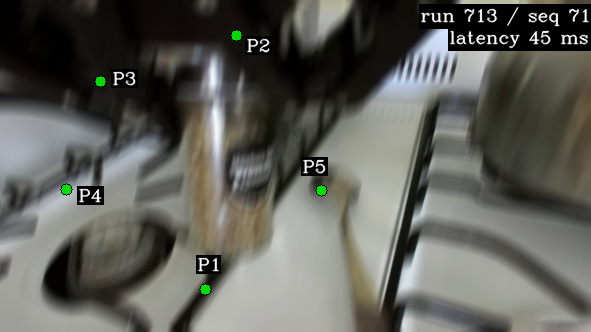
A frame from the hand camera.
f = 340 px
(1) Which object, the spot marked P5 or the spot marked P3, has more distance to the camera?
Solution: the spot marked P5
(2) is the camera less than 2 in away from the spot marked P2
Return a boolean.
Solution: false
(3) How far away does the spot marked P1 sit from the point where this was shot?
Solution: 8.9 in
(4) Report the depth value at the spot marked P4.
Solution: 14.2 in
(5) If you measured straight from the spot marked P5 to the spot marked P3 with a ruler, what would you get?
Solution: 8.2 in
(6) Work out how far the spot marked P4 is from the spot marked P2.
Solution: 14.5 in
